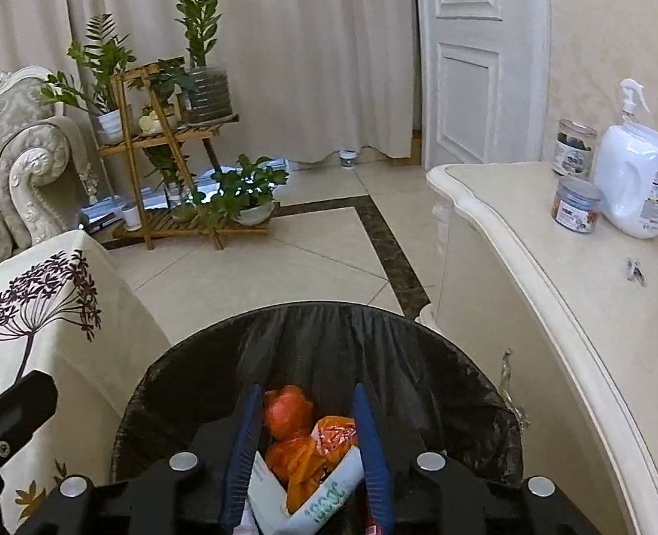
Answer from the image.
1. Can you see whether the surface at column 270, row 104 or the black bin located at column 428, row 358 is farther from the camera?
the surface at column 270, row 104
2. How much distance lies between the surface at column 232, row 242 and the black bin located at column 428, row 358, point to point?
48.6in
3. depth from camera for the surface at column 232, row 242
55.4in
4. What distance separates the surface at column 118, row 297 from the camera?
13.1in
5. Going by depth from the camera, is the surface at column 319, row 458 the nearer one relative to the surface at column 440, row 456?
no
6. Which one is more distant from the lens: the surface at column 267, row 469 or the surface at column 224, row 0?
the surface at column 224, row 0
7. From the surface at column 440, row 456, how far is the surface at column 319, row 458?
6.7in
